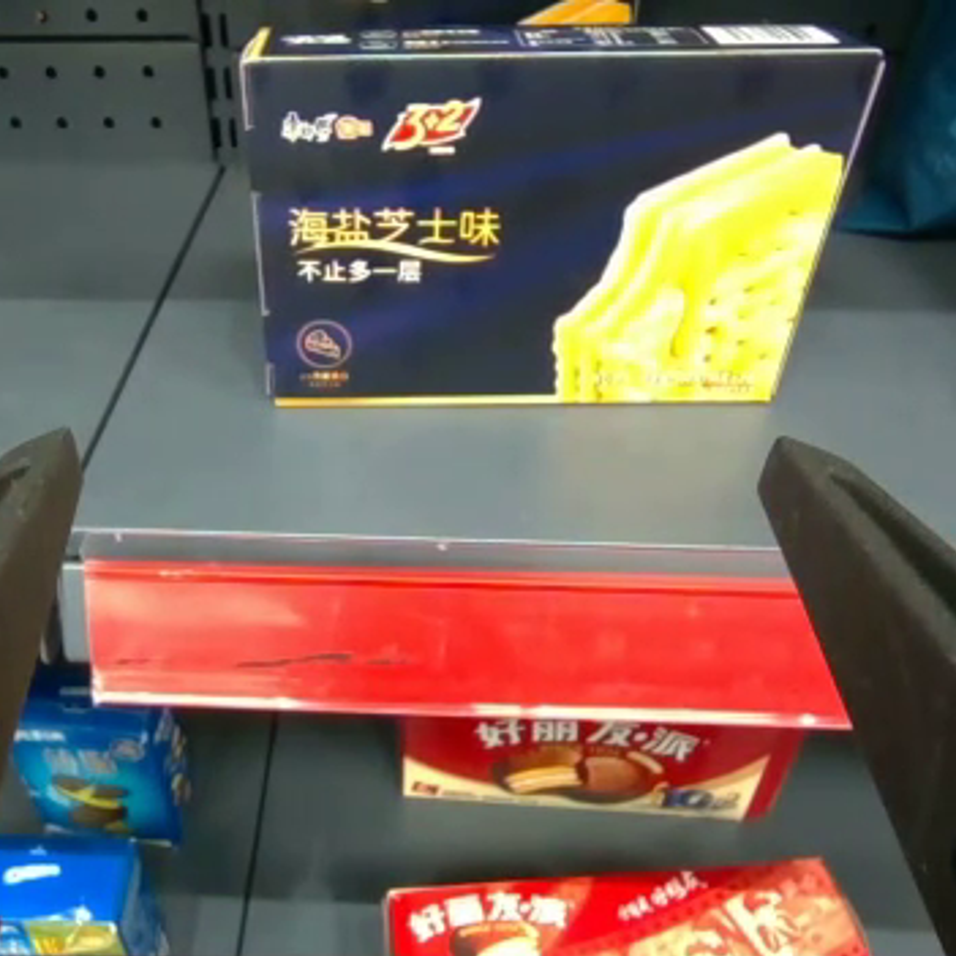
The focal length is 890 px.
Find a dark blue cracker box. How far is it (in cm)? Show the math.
Pixel: (546, 192)
Edges: (258, 217), (832, 212)
Span in the image = √((832 - 258)² + (217 - 212)²) = 574 px
Real span ≈ 17.0 cm
Distance from the camera = focal length × real span / span in the image = 890 × 17.0 / 574 = 26.4 cm
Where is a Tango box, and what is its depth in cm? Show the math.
Pixel: (690, 772)
Edges: (405, 755), (783, 775)
Span in the image = √((783 - 405)² + (775 - 755)²) = 379 px
Real span ≈ 25.5 cm
Distance from the camera = focal length × real span / span in the image = 890 × 25.5 / 379 = 59.9 cm
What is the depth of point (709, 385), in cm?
29.2
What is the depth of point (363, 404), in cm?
29.4
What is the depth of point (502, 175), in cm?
25.9
